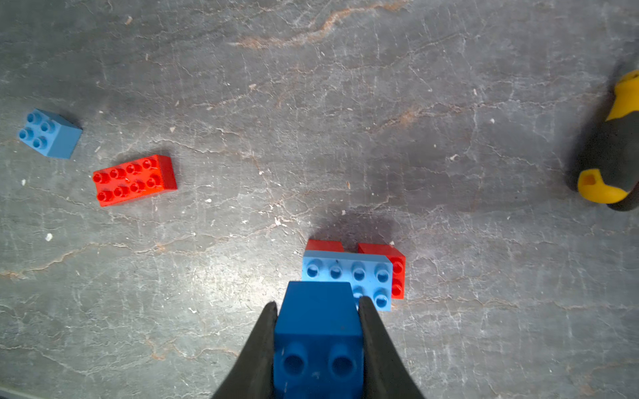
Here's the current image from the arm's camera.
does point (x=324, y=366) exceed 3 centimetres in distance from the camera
yes
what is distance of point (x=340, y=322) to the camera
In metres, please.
approximately 0.081 metres
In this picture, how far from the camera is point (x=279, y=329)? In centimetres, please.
approximately 7.8 centimetres
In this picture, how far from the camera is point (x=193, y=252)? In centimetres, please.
approximately 22.4 centimetres
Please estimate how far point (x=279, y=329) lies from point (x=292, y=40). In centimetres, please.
approximately 23.3 centimetres
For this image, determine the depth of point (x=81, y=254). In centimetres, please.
approximately 23.0 centimetres
